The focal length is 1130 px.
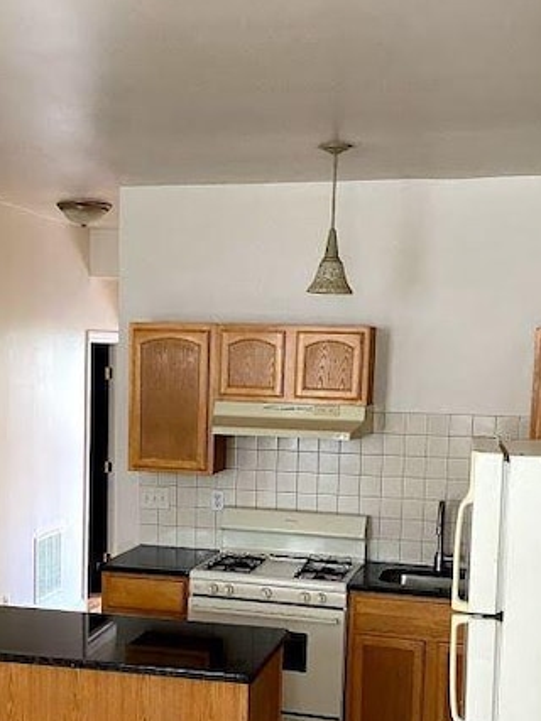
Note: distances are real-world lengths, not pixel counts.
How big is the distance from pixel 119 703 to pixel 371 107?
2.18m

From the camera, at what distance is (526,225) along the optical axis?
17.5 feet

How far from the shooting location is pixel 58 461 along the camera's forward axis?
24.6 ft

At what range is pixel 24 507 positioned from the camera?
6.99 meters

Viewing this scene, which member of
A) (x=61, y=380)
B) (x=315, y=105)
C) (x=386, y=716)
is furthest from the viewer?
(x=61, y=380)

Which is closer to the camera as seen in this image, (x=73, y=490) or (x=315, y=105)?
(x=315, y=105)

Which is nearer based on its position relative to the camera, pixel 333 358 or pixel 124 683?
pixel 124 683

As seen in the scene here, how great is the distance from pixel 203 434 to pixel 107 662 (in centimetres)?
194

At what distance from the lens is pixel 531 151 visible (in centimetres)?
471

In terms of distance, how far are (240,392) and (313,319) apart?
562mm

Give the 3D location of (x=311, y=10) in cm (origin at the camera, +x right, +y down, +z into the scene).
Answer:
(10, -86, 293)

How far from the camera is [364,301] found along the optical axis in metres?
5.52

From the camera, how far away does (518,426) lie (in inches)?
211

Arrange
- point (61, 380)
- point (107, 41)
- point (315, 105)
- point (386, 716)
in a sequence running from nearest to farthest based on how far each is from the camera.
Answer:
point (107, 41)
point (315, 105)
point (386, 716)
point (61, 380)

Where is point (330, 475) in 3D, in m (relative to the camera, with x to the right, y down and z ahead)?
(0.30, 0.57, 5.59)

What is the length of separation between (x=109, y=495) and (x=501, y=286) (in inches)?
162

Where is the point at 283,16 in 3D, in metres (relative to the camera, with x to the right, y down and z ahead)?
(0.03, -0.86, 2.97)

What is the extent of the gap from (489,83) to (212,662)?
2021 millimetres

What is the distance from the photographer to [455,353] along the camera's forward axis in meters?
5.43

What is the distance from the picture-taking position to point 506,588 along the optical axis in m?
3.17

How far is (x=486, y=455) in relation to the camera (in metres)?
3.23

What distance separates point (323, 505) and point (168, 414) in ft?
2.98

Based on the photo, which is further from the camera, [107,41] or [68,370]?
[68,370]
